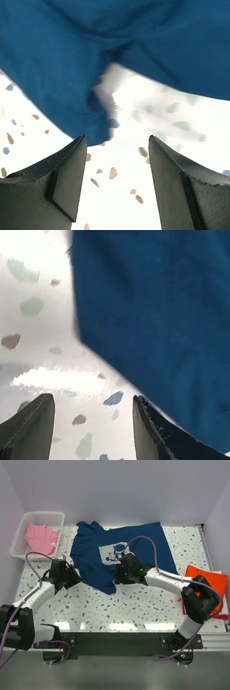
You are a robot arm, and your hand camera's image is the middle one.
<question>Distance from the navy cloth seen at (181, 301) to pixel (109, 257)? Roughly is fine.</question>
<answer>6cm</answer>
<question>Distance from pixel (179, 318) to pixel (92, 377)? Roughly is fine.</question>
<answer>7cm</answer>
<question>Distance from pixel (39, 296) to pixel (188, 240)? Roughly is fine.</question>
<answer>11cm</answer>
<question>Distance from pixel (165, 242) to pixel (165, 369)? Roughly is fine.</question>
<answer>9cm</answer>
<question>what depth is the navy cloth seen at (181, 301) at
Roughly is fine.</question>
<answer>22cm</answer>
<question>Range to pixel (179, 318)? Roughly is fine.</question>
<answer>22cm</answer>
